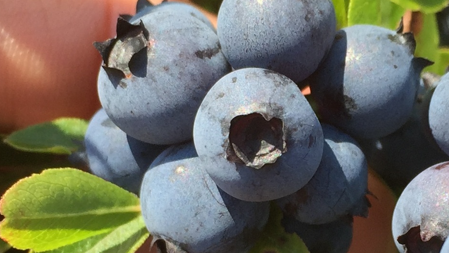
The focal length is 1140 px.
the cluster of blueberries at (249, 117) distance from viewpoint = 0.08 m.
